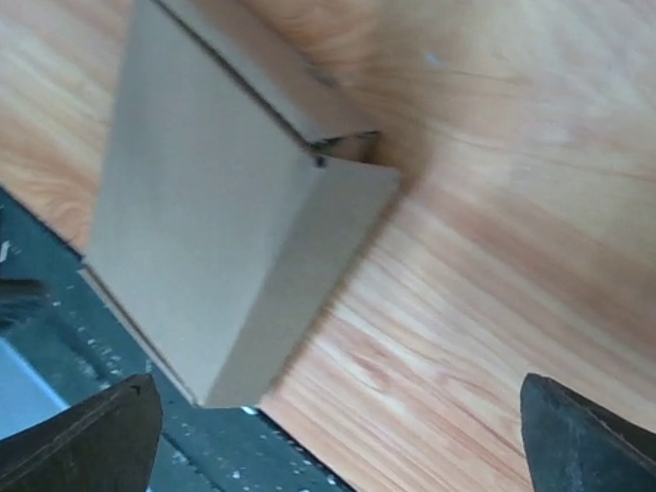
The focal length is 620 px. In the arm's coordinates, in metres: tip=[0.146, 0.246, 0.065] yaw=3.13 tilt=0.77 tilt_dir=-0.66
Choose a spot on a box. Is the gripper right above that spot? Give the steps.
Box: at (244, 195)
Going straight down, the gripper lands at: (433, 309)
Offset right in the picture ≈ -0.048 m
Offset up in the picture ≈ 0.034 m
Picture right, in the arm's axes = (cos(yaw), sin(yaw)) = (cos(3.13), sin(3.13)) = (-1.000, 0.012)
Picture up, in the arm's axes = (-sin(yaw), cos(yaw)) = (-0.012, -1.000)
Move = offset right * picture right + offset up * picture up = -0.048 * (-1.000, 0.012) + 0.034 * (-0.012, -1.000) = (0.048, -0.035) m
Goal = tip + move = (0.146, 0.246) + (0.048, -0.035) = (0.194, 0.211) m
Length of the move = sqrt(0.048^2 + (-0.035)^2) = 0.059 m
Lined up (within 0.02 m)? 0.059 >= 0.02, so no
